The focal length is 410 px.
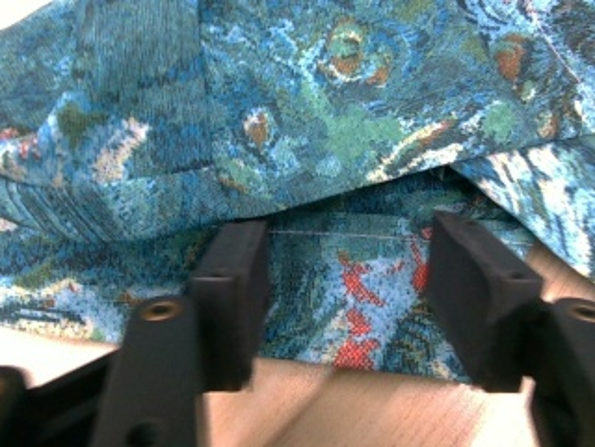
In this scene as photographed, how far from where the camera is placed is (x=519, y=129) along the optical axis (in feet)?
0.329

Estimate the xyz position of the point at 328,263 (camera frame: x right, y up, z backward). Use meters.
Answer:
(0.008, -0.011, -0.108)

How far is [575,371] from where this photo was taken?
5.3cm

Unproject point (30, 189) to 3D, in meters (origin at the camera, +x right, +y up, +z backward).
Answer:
(-0.053, 0.007, -0.082)

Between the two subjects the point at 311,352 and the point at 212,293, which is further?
the point at 311,352

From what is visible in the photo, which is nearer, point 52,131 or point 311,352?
point 52,131

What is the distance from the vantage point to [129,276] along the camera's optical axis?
0.347 ft

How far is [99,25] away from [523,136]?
102 millimetres

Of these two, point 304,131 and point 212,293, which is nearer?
point 212,293

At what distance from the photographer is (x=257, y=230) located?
0.085 meters

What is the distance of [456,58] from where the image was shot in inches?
4.03

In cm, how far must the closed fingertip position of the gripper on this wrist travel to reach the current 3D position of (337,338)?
2.4

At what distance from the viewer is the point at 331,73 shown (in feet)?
0.331

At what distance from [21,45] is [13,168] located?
3.6cm

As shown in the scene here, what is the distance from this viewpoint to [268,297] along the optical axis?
0.090 metres

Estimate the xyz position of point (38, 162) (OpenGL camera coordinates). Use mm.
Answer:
(-51, 12, -81)

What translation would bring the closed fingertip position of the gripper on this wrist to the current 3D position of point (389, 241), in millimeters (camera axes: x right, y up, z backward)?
(9, 3, 8)

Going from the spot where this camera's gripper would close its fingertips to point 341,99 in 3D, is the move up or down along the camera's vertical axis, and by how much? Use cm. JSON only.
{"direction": "up", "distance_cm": 3.8}

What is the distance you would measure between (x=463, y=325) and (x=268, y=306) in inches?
1.65

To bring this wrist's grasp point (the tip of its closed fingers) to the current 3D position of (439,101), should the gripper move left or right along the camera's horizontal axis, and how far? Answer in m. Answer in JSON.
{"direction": "right", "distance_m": 0.021}

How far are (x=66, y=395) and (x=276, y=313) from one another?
4.5 cm

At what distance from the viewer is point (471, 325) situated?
0.243ft

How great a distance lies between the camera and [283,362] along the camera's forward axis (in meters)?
0.103

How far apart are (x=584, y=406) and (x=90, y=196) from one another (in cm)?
9.2

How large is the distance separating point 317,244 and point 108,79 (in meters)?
0.062
